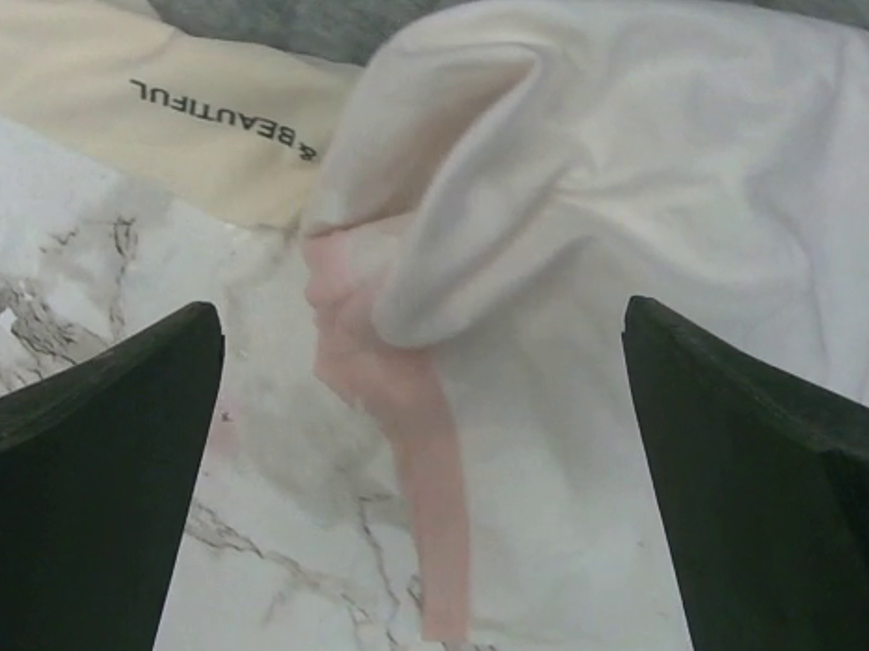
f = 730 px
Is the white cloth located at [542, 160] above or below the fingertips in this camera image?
above
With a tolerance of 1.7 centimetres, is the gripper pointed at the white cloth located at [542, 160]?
no
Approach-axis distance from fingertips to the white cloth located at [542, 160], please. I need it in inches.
1.7 inches
